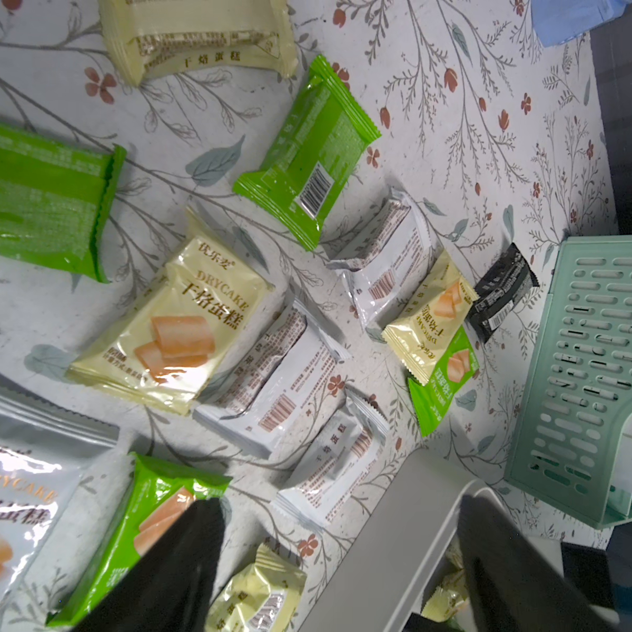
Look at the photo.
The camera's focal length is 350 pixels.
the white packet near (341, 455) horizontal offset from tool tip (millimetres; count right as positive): 4
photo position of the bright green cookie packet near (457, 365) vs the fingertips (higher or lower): higher
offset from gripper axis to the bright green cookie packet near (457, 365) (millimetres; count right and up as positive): [100, -76]
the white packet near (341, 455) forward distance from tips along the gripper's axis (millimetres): 100
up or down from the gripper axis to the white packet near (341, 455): down
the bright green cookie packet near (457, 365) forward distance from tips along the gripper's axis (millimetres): 179
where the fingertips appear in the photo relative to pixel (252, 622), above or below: above
